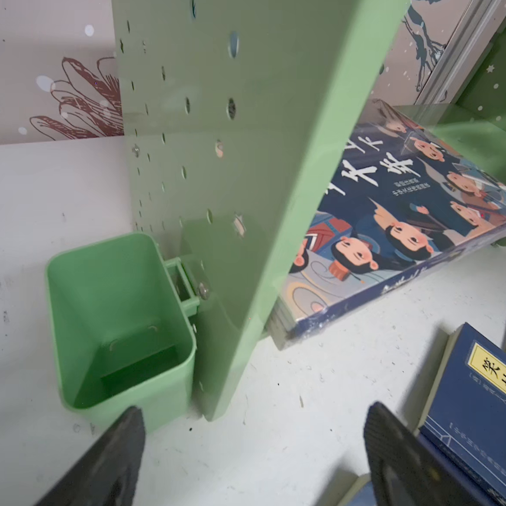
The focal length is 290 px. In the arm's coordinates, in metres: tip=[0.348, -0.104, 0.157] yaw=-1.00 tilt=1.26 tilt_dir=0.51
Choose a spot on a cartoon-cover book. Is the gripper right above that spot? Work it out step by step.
Cartoon-cover book: pixel (411, 207)
Where the gripper would land: (209, 494)
Gap right in the picture ≈ 0.104 m
Gap up in the picture ≈ 0.117 m
Picture right, in the arm's axes = (cos(yaw), sin(yaw)) = (cos(-1.00), sin(-1.00)) = (0.540, -0.841)
Picture up, in the arm's axes = (-sin(yaw), cos(yaw)) = (0.841, 0.540)
Move = gap right * picture right + gap up * picture up = 0.104 * (0.540, -0.841) + 0.117 * (0.841, 0.540) = (0.155, -0.024) m
Target = tip + move = (0.348, -0.104) + (0.155, -0.024) = (0.503, -0.128) m
Distance to move = sqrt(0.155^2 + (-0.024)^2) = 0.157 m
Lined up (within 0.02 m)? 0.157 >= 0.02, so no
